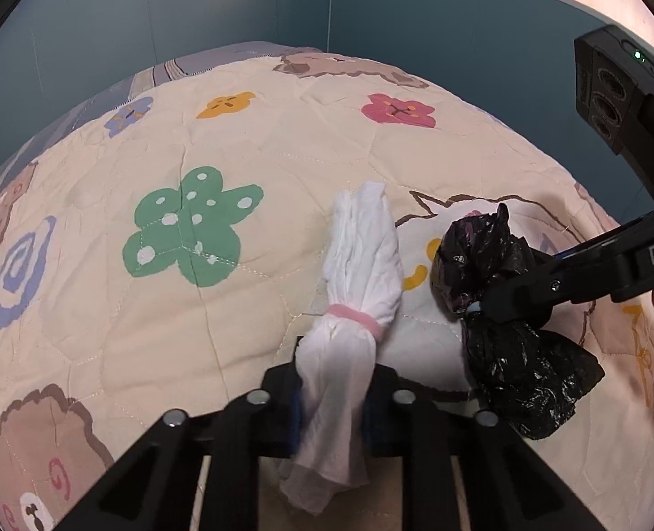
Question: I want to know how far point column 375, row 435 is from the camera.
Answer: Maybe 6.6 centimetres.

Question: What distance is there between point column 540, row 367 and point column 108, row 213?
Answer: Close to 27.4 centimetres.

Question: What's the range from the camera to point column 471, row 199?
Answer: Around 17.5 centimetres.

Question: Find the depth of point column 330, row 59.
Answer: It's about 34.1 centimetres away.

Question: What distance is point column 540, row 367 from the camera at?
Answer: The depth is 8.2 centimetres.

